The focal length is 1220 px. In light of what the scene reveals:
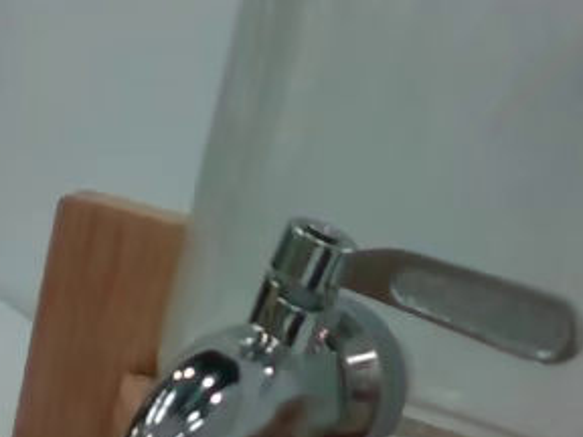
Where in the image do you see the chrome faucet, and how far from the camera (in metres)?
(247, 387), 0.219 metres

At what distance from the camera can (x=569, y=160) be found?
0.238m

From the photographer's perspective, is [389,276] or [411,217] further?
[411,217]

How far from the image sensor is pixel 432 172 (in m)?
0.241

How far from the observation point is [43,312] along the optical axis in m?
0.318

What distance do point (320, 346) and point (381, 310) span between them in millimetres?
16

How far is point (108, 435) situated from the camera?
31.7 centimetres

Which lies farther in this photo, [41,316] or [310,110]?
[41,316]

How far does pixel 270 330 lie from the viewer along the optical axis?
0.737 ft

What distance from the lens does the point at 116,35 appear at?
0.649 m

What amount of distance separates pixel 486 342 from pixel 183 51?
0.430 metres

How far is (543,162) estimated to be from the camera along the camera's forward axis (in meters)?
0.238

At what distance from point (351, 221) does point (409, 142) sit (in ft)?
0.063

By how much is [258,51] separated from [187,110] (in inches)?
13.35

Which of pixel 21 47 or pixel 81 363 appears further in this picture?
pixel 21 47

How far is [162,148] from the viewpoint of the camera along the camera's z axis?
0.623 metres

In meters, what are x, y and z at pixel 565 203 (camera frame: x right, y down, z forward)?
(0.052, -0.003, 0.239)

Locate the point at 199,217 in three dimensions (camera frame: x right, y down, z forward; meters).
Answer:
(-0.022, 0.000, 0.288)
